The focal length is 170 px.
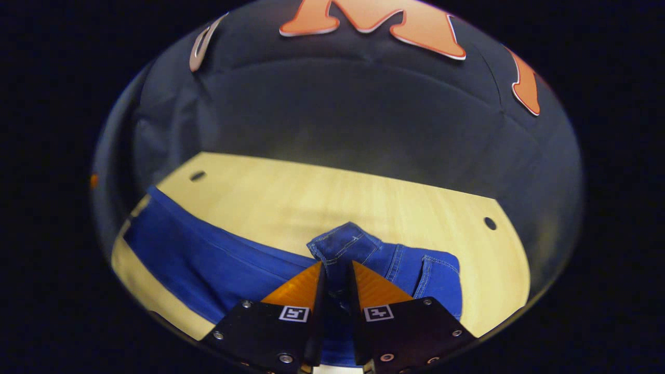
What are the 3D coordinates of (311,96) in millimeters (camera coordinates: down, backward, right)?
(-231, -303, -46)

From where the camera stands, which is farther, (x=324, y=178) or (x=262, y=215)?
(x=324, y=178)

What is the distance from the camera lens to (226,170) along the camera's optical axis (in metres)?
0.40

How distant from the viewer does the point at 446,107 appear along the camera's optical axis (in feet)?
0.82

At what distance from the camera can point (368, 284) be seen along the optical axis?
3.88 inches

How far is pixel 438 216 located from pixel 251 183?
0.45 m

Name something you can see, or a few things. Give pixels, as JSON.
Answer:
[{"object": "bunched waist", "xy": [358, 249]}]

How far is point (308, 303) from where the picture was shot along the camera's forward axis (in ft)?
0.25

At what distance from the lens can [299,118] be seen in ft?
1.15

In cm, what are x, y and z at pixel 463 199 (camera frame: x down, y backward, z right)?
(2.8, -37.9, 38.0)

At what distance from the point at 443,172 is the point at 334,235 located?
36.9 centimetres

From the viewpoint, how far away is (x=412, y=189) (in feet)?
1.29

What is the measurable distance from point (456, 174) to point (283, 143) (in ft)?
1.58

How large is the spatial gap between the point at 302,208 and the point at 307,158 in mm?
182

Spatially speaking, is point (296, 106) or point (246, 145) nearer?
point (296, 106)

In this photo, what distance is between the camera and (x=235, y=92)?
0.31m

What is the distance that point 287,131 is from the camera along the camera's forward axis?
382mm

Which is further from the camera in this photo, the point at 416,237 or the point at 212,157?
the point at 212,157
